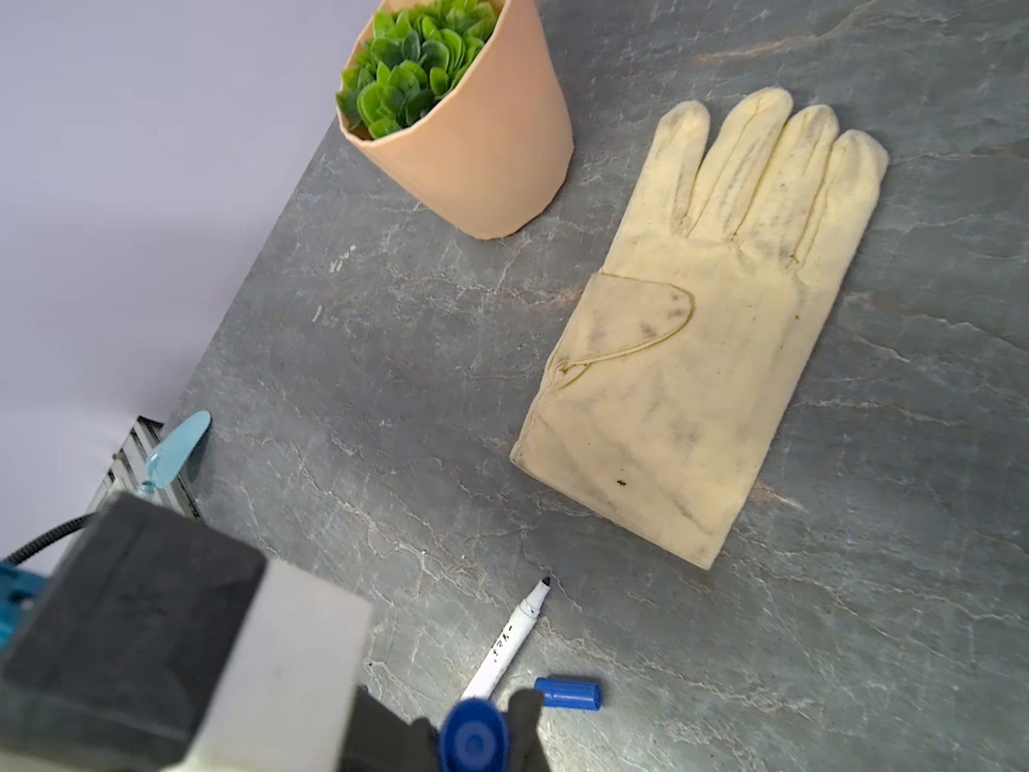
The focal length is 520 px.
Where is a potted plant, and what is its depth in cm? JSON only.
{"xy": [450, 95], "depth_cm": 28.4}
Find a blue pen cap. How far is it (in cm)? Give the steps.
Position in the image: (475, 732)
Edge pixels: (439, 762), (507, 762)
Size in pixels = 507 − 439 = 68 px
True size ≈ 1.1 cm
Distance = focal length × true size ÷ size in pixels = 520 × 1.1 ÷ 68 = 8.4 cm
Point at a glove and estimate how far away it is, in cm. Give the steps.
Position in the image: (684, 348)
Edge pixels: (605, 517), (792, 118)
Size in pixels = √((792 − 605)² + (517 − 118)²) = 441 px
True size ≈ 23.0 cm
Distance = focal length × true size ÷ size in pixels = 520 × 23.0 ÷ 441 = 27.1 cm
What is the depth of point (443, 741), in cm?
8.3
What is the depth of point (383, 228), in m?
0.491
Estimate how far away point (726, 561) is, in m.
0.262
